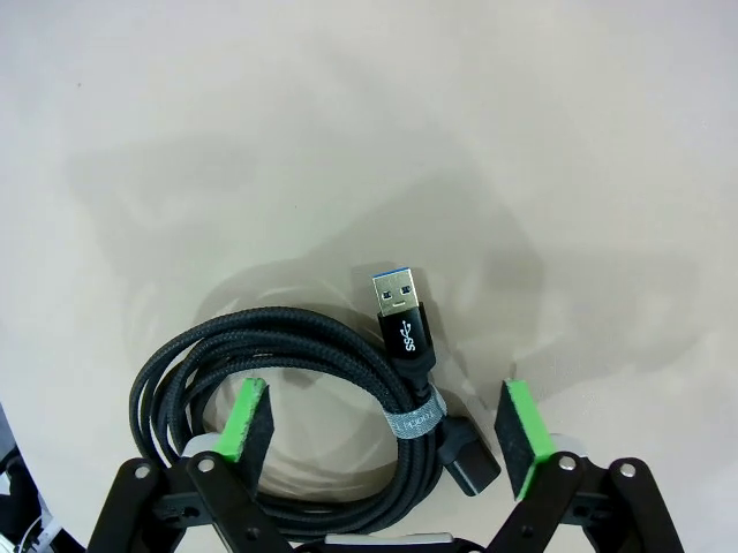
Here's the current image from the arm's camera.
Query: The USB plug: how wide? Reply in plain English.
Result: The breadth of the USB plug is about 1.4 cm.
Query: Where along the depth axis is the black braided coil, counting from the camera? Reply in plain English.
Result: From the lens, the black braided coil is about 13.4 cm away.
